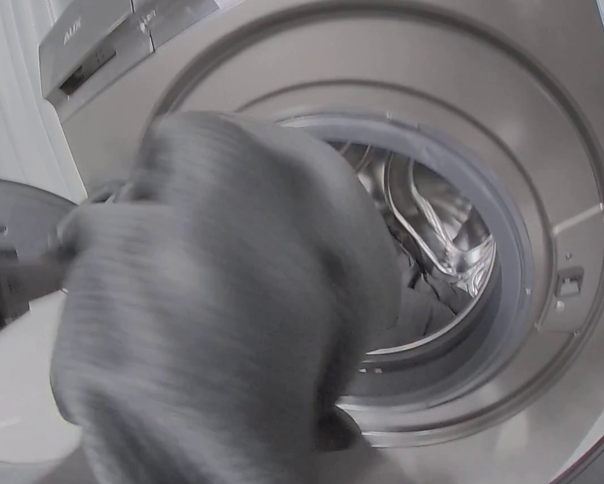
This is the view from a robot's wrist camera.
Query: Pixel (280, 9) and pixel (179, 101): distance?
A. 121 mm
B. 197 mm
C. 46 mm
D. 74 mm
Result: A
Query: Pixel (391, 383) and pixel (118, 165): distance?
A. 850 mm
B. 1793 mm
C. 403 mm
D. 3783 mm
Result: C
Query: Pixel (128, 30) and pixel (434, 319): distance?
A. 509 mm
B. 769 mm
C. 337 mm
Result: A
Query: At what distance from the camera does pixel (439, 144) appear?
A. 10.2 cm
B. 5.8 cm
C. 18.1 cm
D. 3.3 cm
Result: C
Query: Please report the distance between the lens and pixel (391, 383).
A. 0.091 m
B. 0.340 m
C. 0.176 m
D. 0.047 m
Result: B
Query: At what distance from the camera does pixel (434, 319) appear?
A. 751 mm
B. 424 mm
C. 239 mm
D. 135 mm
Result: B
